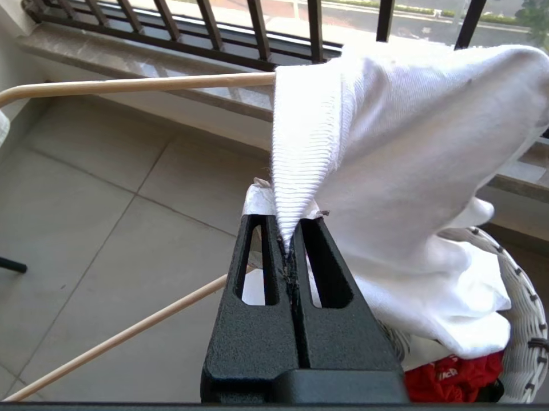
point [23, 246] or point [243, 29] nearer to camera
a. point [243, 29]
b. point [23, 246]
a
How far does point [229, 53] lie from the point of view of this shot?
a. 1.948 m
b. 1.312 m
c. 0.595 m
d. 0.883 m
d
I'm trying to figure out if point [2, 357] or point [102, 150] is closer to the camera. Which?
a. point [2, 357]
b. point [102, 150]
a
